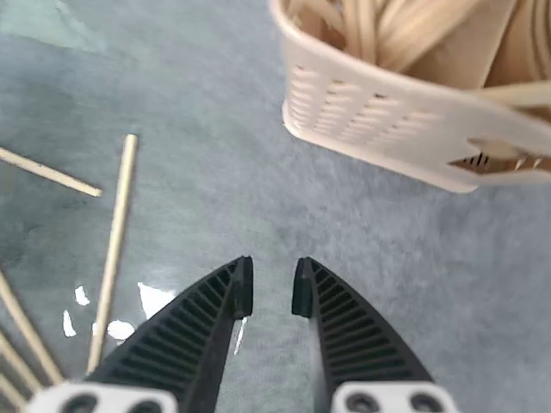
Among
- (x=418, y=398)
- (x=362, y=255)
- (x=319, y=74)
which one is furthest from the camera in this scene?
(x=362, y=255)

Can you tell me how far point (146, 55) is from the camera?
0.879 ft

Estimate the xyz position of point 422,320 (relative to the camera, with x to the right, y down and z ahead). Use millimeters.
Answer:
(92, 76, 261)

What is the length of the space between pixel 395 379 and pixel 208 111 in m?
0.224

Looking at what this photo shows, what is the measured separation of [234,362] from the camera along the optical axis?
0.870 feet

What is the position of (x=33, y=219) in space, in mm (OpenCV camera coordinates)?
(-173, 9, 268)

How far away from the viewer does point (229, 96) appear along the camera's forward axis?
0.873 ft

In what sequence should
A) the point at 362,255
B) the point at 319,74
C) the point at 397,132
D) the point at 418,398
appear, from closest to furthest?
the point at 418,398 < the point at 319,74 < the point at 397,132 < the point at 362,255

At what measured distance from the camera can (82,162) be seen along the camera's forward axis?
268mm

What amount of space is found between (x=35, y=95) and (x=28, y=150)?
0.038 meters

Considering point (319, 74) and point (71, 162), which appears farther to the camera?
point (71, 162)

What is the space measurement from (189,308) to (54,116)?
0.755 ft

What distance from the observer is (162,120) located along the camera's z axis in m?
0.267

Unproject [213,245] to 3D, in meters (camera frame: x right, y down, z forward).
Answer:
(-0.048, 0.026, 0.265)

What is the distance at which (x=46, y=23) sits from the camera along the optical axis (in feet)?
0.884

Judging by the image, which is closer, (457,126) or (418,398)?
(418,398)

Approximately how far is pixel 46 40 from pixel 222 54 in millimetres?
124

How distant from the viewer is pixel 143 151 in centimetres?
26.7

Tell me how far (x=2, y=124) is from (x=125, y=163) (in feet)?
0.299

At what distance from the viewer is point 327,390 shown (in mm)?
79

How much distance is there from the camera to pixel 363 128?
0.187m

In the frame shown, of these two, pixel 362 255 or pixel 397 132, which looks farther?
pixel 362 255

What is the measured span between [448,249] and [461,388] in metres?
0.093
